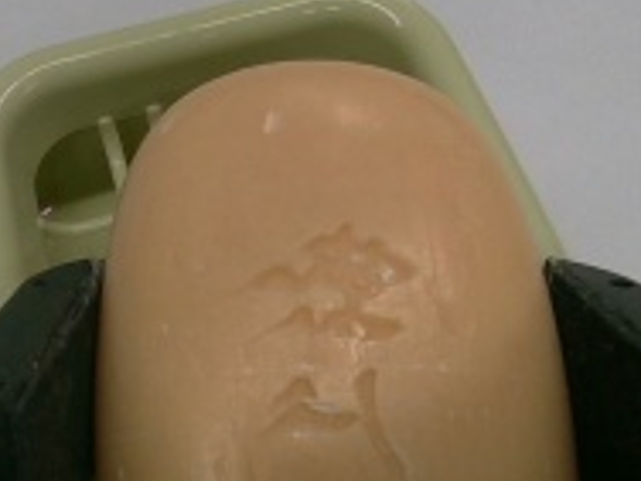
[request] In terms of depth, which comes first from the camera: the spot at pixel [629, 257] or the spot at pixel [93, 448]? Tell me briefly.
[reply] The spot at pixel [93, 448] is nearer.
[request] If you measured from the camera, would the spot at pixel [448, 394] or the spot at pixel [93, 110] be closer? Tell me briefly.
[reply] Should be the spot at pixel [448, 394].
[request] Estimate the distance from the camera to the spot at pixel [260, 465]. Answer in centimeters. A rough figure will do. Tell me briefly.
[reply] 7 centimetres, roughly.
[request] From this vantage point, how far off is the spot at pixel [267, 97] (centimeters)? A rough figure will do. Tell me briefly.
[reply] Depth: 9 centimetres.
